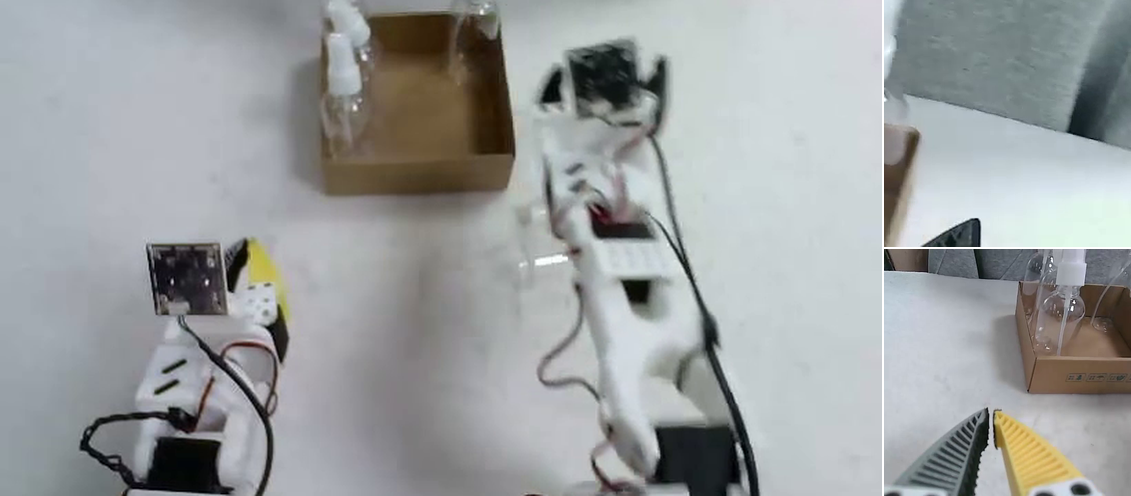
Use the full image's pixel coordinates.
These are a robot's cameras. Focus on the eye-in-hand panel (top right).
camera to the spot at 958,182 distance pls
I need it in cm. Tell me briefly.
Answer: The z-distance from the camera to the spot at 958,182 is 30.9 cm.
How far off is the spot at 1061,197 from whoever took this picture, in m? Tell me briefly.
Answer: From the viewpoint of this photo, the spot at 1061,197 is 0.316 m away.
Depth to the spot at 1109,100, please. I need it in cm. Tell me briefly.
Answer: Along the camera's viewing axis, the spot at 1109,100 is 36.2 cm out.
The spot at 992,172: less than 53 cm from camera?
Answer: Yes
